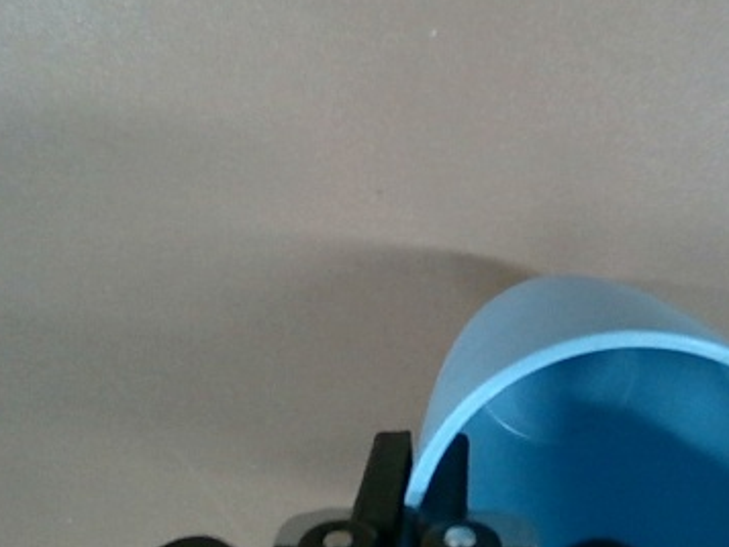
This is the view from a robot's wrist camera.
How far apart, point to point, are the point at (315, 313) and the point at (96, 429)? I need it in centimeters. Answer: 7.8 centimeters
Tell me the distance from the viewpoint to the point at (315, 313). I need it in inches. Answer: 9.8 inches
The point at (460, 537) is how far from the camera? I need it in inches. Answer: 4.8 inches
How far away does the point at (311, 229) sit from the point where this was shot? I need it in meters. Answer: 0.245 meters
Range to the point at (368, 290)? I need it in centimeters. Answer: 24.6 centimeters
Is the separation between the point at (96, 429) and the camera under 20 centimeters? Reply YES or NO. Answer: NO
